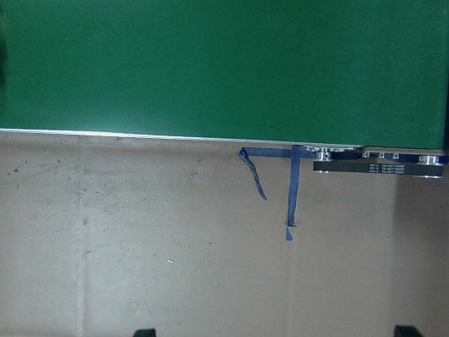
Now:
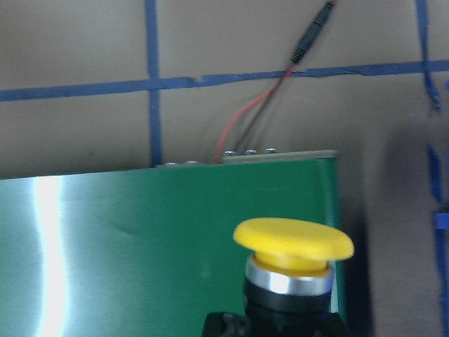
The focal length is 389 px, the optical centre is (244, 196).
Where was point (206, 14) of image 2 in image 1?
out of view
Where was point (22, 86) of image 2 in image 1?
out of view
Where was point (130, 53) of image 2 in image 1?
out of view
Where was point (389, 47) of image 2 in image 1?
out of view
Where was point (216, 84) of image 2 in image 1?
out of view
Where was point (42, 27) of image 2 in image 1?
out of view
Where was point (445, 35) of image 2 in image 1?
out of view
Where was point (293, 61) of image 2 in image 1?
out of view
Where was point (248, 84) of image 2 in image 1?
out of view
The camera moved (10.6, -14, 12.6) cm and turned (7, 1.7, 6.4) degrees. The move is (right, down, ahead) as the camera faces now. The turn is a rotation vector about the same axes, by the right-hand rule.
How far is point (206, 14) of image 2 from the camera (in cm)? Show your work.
Same point in image 1: out of view, so can't triangulate
Estimated depth ≈ 34.2 cm
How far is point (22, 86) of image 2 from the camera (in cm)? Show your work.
Same point in image 1: out of view, so can't triangulate
Estimated depth ≈ 34.1 cm
